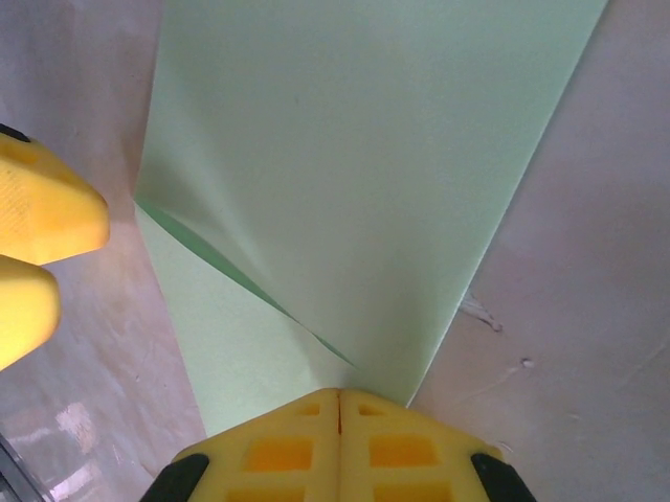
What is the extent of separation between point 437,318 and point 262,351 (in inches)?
1.97

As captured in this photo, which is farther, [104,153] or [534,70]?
[104,153]

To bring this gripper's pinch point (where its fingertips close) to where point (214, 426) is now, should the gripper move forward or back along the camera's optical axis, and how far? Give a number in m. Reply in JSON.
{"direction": "forward", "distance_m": 0.033}

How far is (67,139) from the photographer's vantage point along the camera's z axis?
14.4cm

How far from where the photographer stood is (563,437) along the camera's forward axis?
0.227 ft

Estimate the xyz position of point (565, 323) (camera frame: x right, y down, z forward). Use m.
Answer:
(0.037, 0.011, 0.066)

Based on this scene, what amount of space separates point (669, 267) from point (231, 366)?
0.330 feet

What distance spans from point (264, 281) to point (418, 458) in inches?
2.10

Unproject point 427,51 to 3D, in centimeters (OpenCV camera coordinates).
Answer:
(1.6, -3.5, 7.0)

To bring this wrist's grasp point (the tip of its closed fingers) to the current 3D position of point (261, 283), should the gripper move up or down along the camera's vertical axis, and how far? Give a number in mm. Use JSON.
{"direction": "up", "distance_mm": 28}

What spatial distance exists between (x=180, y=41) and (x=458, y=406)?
10.7 centimetres

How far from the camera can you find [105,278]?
0.147m

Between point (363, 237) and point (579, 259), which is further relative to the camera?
point (363, 237)

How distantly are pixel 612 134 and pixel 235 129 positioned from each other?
76 mm

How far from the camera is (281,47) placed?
0.284ft

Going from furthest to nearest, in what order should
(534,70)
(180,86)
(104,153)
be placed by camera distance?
(104,153), (180,86), (534,70)

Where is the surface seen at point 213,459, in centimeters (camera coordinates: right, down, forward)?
(-1.9, 3.1, 6.2)

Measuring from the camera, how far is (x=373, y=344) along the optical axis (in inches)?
3.44

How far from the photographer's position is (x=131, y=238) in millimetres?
133

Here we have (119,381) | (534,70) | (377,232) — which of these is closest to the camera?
(534,70)

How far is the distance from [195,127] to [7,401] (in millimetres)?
236

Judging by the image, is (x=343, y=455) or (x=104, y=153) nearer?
(x=343, y=455)

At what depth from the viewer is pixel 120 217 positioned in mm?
134

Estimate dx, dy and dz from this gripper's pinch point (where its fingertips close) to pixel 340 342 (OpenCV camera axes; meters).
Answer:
(0.001, -0.016, -0.001)

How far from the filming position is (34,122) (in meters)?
0.156

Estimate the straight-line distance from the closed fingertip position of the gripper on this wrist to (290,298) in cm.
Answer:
2.8

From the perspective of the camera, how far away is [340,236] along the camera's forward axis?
0.285ft
